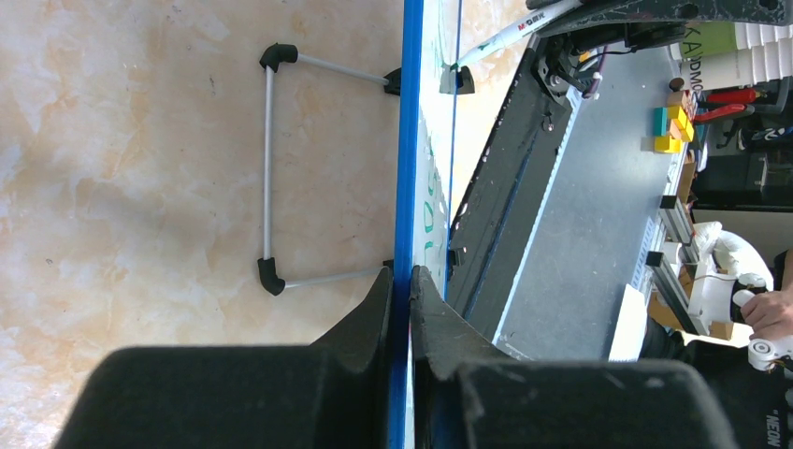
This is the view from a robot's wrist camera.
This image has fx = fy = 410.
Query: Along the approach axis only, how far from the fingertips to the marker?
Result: 0.153 metres
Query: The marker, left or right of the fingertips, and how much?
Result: right 0.070 metres
